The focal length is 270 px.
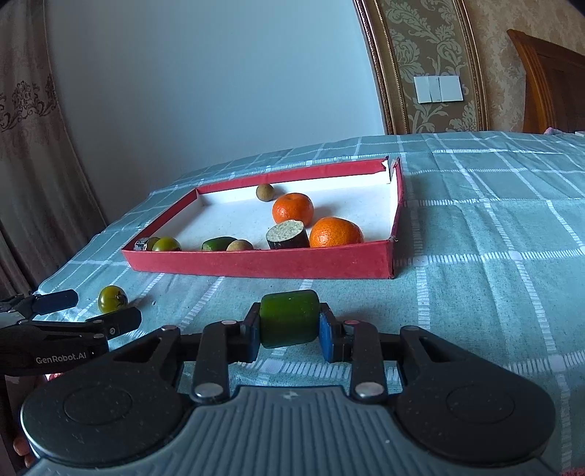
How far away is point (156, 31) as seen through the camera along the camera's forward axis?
2.240 feet

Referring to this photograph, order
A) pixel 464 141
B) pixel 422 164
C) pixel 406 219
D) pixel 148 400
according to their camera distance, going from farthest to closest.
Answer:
pixel 464 141 → pixel 422 164 → pixel 406 219 → pixel 148 400

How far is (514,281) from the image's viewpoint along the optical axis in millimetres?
148

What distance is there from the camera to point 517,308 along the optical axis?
13.0cm

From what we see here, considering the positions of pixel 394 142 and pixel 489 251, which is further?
pixel 394 142

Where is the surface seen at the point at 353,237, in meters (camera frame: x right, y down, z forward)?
(0.047, -0.005, 0.200)

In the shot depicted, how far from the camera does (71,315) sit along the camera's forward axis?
26.3cm

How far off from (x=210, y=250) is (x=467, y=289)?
0.221 meters

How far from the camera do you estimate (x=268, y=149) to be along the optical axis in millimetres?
900

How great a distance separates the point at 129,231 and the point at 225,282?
0.342 m

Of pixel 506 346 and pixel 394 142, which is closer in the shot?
pixel 506 346

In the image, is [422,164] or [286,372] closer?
[286,372]

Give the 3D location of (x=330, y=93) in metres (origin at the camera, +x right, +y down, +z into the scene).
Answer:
(0.132, -0.485, 0.780)

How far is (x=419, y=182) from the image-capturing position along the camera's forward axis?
0.328 meters

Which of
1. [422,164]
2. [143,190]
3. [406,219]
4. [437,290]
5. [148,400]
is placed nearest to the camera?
[148,400]

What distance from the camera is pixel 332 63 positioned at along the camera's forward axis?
725 millimetres

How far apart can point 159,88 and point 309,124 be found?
56.8 centimetres

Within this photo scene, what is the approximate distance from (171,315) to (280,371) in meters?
0.124

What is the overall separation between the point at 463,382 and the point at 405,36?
919 millimetres

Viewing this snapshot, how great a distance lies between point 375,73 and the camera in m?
0.670

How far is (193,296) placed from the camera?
240 millimetres

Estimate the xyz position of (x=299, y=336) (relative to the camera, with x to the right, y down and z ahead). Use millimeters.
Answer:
(5, 44, 126)

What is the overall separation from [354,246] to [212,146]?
2.821ft
